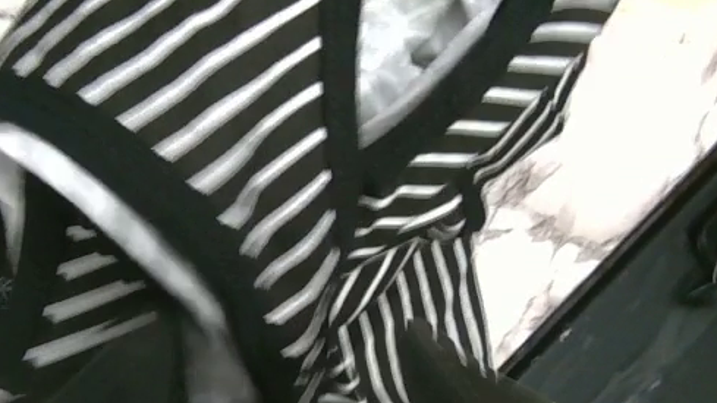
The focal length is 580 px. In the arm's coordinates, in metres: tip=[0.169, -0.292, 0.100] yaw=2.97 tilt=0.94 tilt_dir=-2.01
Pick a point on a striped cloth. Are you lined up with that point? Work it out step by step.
Striped cloth: at (159, 122)
Going straight down, the gripper lands at: (293, 334)
Error right in the picture ≈ -0.035 m
Error up in the picture ≈ 0.049 m
Picture right, in the arm's axes = (cos(yaw), sin(yaw)) = (cos(2.97), sin(2.97)) = (-0.985, 0.171)
Picture up, in the arm's axes = (-sin(yaw), cos(yaw)) = (-0.171, -0.985)
Move = error right * picture right + error up * picture up = -0.035 * (-0.985, 0.171) + 0.049 * (-0.171, -0.985) = (0.026, -0.054) m
Goal = tip + move = (0.169, -0.292) + (0.026, -0.054) = (0.195, -0.346) m
Distance to move = sqrt(0.026^2 + (-0.054)^2) = 0.060 m
Lined up (within 0.02 m)? 0.060 >= 0.02, so no
